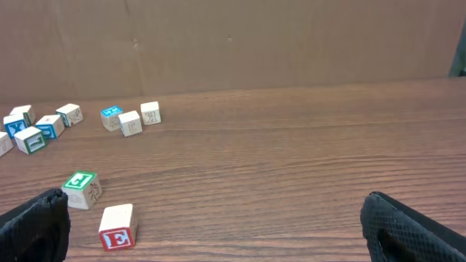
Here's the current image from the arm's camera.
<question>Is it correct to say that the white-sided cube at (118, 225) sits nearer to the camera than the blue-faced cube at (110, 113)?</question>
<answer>yes</answer>
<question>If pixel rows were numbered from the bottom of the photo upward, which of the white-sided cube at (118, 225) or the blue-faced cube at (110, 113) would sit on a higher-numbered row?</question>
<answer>the blue-faced cube</answer>
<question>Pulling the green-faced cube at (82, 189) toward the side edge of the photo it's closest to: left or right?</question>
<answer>left</answer>
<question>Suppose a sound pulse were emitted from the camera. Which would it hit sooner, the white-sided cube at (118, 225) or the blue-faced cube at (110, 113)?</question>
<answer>the white-sided cube</answer>
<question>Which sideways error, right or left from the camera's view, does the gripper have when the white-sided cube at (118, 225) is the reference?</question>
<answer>right</answer>
